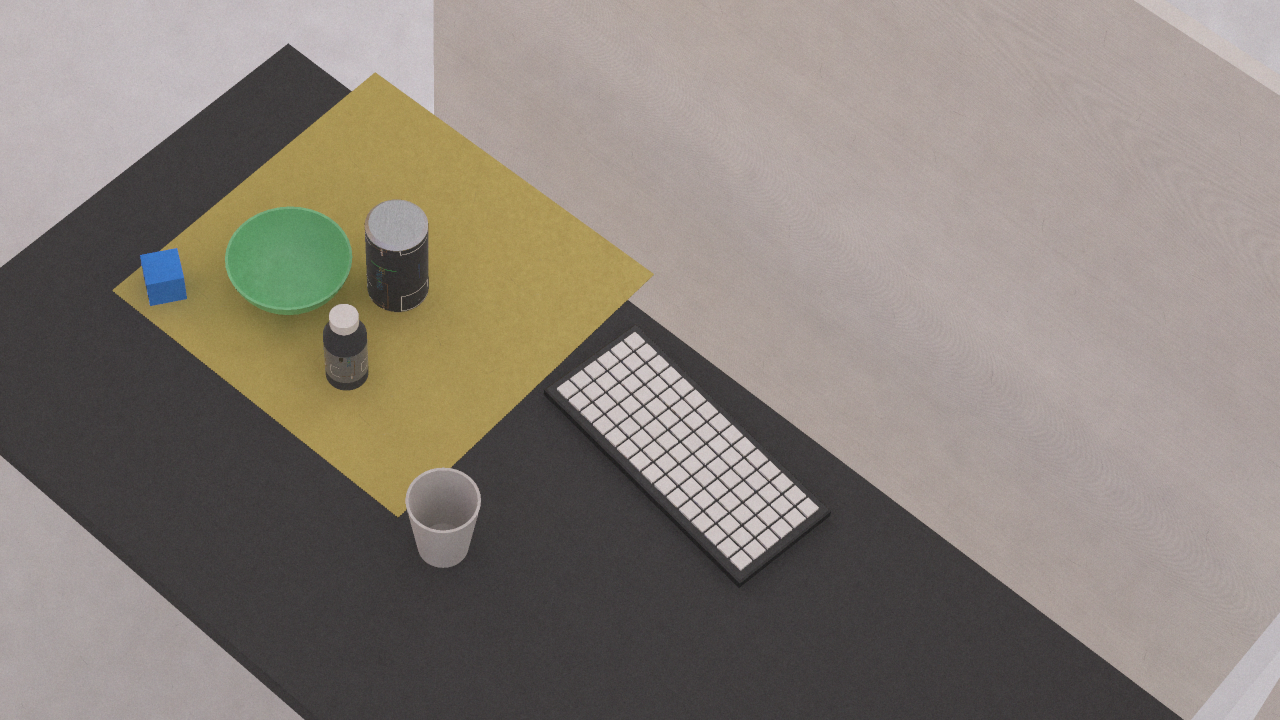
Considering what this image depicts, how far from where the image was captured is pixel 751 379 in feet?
10.661

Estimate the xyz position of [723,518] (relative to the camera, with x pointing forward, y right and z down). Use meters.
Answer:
(2.628, 0.085, 0.162)

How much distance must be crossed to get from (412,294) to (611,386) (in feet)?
0.770

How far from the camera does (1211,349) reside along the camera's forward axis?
8.435 feet

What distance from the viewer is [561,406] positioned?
2.691 metres

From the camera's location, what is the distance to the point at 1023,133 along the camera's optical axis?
8.384 feet

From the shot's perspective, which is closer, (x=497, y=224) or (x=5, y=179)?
(x=497, y=224)

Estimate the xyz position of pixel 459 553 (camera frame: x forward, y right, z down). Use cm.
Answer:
(257.3, -18.1, 19.4)

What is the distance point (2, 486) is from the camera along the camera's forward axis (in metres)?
3.532

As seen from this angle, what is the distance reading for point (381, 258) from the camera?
2.672 metres

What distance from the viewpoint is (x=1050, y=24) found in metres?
2.422

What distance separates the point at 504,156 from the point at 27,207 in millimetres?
868

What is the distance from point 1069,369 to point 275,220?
2.851 ft

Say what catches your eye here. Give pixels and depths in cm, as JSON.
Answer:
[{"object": "can", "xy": [397, 255], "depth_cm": 266.2}, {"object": "keyboard", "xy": [687, 455], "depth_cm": 266.3}]

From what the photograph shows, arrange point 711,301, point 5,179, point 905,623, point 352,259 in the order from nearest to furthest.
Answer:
point 905,623 < point 352,259 < point 711,301 < point 5,179

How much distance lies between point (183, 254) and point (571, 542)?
0.543 m

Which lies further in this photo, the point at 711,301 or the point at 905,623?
the point at 711,301

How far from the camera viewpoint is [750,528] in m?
2.621
